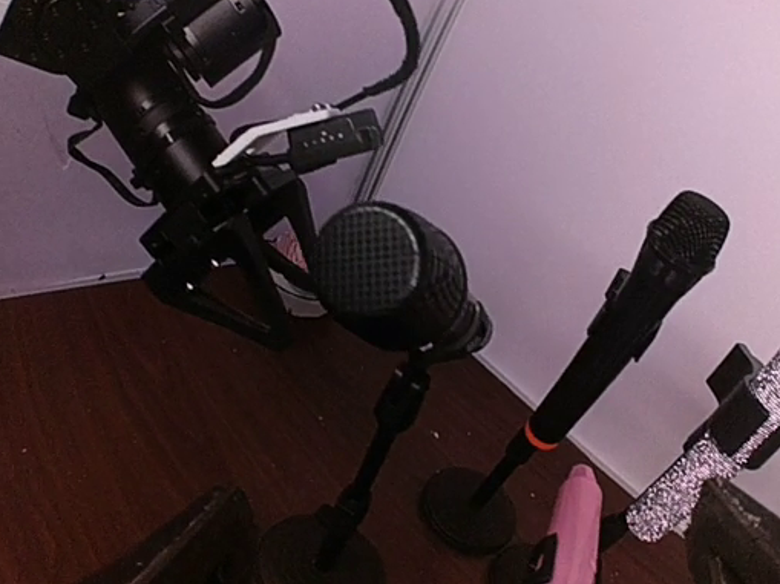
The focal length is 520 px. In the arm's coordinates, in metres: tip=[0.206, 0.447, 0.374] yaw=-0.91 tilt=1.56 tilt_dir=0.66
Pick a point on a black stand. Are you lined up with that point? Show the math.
Black stand: at (317, 564)
Spot straight below the gripper: below the picture
Offset right in the picture: about 0.009 m
Offset up in the picture: about 0.159 m
Picture right, in the arm's axes = (cos(yaw), sin(yaw)) = (cos(-0.91), sin(-0.91)) = (0.614, -0.790)
Picture up, in the arm's axes = (-sin(yaw), cos(yaw)) = (0.790, 0.614)
Move = offset right * picture right + offset up * picture up = 0.009 * (0.614, -0.790) + 0.159 * (0.790, 0.614) = (0.131, 0.091) m
Target = tip + move = (0.206, 0.447) + (0.131, 0.091) = (0.337, 0.538) m
Distance to move = sqrt(0.131^2 + 0.091^2) = 0.160 m
Lined up (within 0.02 m)? 0.160 >= 0.02, so no
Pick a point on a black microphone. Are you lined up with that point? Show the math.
Black microphone: at (388, 273)
Spot straight below the gripper: below the picture
Offset right in the picture: about -0.029 m
Offset up in the picture: about 0.061 m
Picture right, in the arm's axes = (cos(yaw), sin(yaw)) = (cos(-0.91), sin(-0.91)) = (0.614, -0.790)
Picture up, in the arm's axes = (-sin(yaw), cos(yaw)) = (0.790, 0.614)
Move = offset right * picture right + offset up * picture up = -0.029 * (0.614, -0.790) + 0.061 * (0.790, 0.614) = (0.030, 0.060) m
Target = tip + move = (0.206, 0.447) + (0.030, 0.060) = (0.236, 0.507) m
Distance to move = sqrt(0.030^2 + 0.060^2) = 0.067 m
Lined up (within 0.02 m)? 0.067 >= 0.02, so no
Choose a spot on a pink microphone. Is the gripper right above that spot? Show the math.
Pink microphone: at (569, 561)
Spot straight below the gripper: below the picture
Offset right in the picture: about 0.113 m
Offset up in the picture: about 0.082 m
Picture right, in the arm's axes = (cos(yaw), sin(yaw)) = (cos(-0.91), sin(-0.91)) = (0.614, -0.790)
Picture up, in the arm's axes = (-sin(yaw), cos(yaw)) = (0.790, 0.614)
Move = offset right * picture right + offset up * picture up = 0.113 * (0.614, -0.790) + 0.082 * (0.790, 0.614) = (0.134, -0.039) m
Target = tip + move = (0.206, 0.447) + (0.134, -0.039) = (0.340, 0.408) m
Distance to move = sqrt(0.134^2 + (-0.039)^2) = 0.140 m
Lined up (within 0.02 m)? 0.140 >= 0.02, so no
